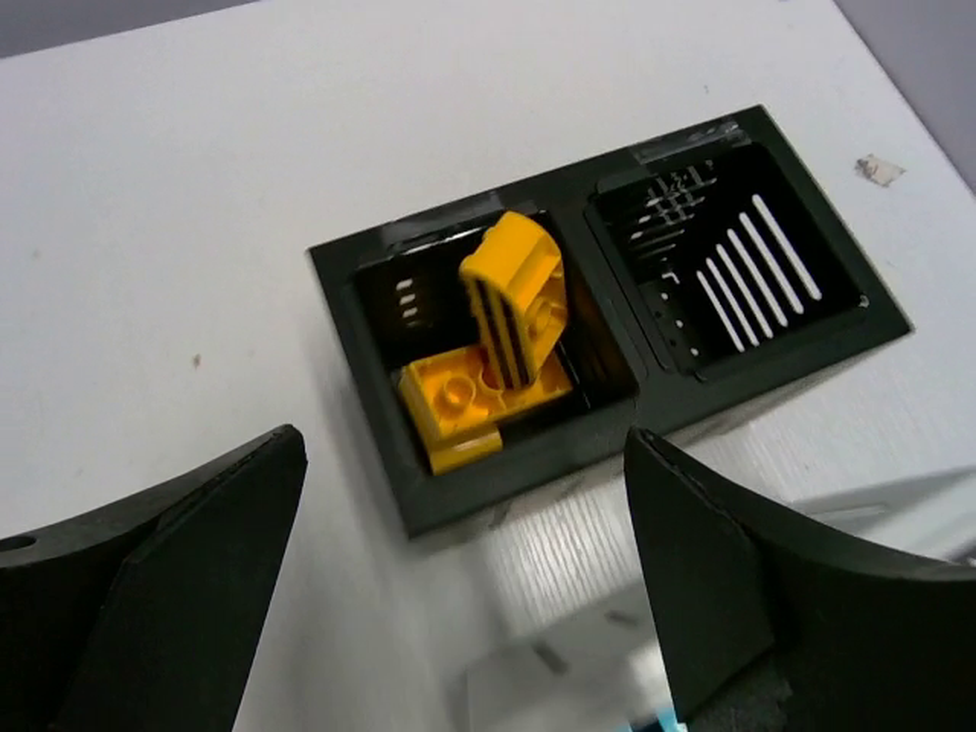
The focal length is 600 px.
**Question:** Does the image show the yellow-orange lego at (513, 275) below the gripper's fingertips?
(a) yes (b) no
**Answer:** b

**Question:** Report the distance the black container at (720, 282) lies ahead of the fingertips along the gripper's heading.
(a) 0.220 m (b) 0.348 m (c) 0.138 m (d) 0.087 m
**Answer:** c

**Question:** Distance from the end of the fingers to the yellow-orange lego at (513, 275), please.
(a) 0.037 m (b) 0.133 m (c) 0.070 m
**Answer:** c

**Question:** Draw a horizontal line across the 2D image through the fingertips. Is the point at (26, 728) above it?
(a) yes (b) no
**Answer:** b

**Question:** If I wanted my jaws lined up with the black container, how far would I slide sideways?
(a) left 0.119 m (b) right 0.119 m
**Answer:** b

